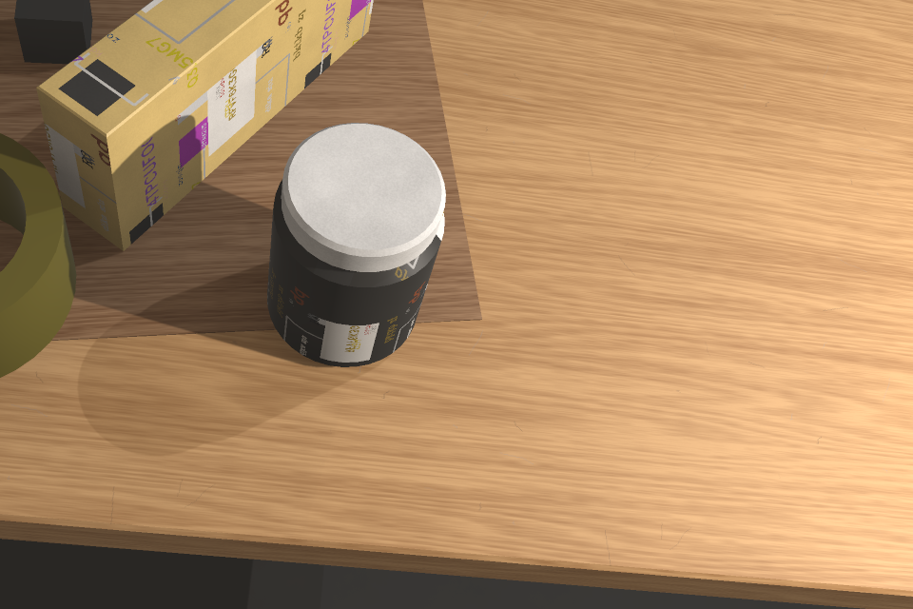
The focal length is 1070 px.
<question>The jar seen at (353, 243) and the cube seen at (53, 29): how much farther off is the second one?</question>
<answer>approx. 11.4cm</answer>
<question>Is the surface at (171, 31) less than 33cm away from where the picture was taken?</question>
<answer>nope</answer>
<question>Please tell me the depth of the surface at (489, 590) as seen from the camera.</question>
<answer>approx. 130.9cm</answer>
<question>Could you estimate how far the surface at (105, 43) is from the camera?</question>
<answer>approx. 44.1cm</answer>
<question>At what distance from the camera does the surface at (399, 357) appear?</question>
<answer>approx. 49.2cm</answer>
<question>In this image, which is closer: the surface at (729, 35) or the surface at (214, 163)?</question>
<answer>the surface at (214, 163)</answer>
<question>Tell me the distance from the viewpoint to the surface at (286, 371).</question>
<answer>approx. 47.8cm</answer>
